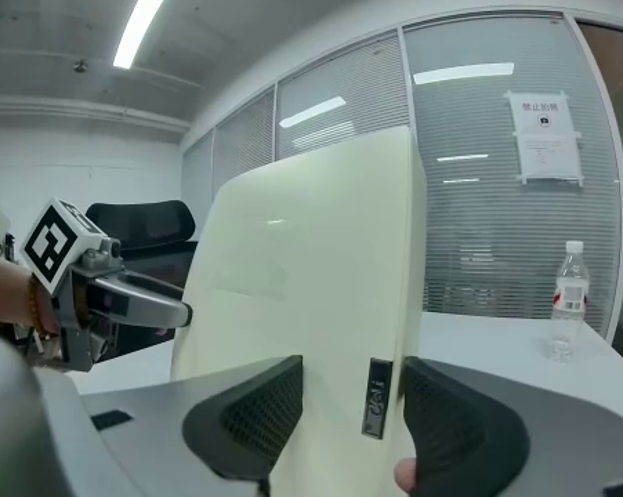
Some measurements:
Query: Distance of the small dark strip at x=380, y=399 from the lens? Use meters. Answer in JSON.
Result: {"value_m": 0.071}
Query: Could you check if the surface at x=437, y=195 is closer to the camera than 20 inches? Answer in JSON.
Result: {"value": false}
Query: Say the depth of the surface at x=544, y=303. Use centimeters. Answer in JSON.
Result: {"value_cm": 58.5}
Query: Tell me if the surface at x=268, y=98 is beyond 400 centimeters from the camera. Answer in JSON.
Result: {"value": false}
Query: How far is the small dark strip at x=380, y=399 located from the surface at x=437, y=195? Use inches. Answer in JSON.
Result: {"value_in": 42.5}
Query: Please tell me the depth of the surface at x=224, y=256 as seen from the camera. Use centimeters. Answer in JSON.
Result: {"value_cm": 14.8}
